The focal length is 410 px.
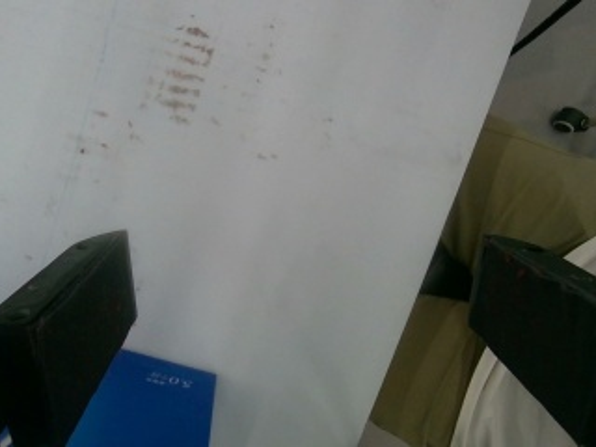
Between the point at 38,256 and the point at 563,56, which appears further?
the point at 563,56

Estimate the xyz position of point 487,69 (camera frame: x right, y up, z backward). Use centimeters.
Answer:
(15.3, 12.5, -34.3)

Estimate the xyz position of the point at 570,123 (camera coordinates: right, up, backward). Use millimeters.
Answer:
(684, 252, -1081)

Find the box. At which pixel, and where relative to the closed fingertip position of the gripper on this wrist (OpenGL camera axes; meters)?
[146, 395], offset (-0.101, -0.108, -0.147)

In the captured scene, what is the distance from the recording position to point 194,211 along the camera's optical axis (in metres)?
0.314

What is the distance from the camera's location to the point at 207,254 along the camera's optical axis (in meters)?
0.320

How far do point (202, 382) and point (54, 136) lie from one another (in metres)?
0.220

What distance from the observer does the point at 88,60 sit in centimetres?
28.8

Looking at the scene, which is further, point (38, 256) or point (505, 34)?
point (505, 34)

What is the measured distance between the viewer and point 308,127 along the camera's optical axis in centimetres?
32.3

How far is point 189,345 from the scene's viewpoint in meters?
0.324

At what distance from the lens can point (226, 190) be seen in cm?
31.7

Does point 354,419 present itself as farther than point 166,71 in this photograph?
Yes

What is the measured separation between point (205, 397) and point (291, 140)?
0.204 meters

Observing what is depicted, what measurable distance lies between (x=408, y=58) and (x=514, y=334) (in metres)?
0.294

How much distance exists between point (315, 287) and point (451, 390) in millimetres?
253

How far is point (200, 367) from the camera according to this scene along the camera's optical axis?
32.8 centimetres

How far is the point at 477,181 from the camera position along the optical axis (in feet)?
1.587
